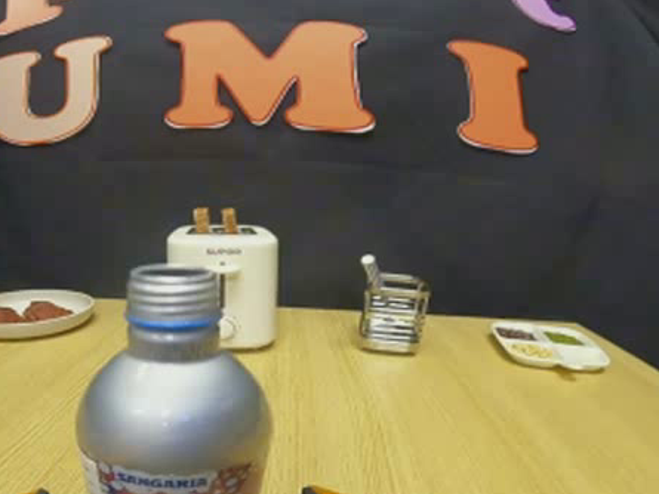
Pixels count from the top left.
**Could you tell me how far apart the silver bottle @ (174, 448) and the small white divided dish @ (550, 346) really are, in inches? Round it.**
26 inches

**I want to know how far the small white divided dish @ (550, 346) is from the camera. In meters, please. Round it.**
0.66 meters

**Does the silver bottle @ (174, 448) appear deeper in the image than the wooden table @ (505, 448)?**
No

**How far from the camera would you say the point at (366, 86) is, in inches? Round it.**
35 inches

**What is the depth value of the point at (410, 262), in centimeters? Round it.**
92 centimeters

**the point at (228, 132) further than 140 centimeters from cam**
No

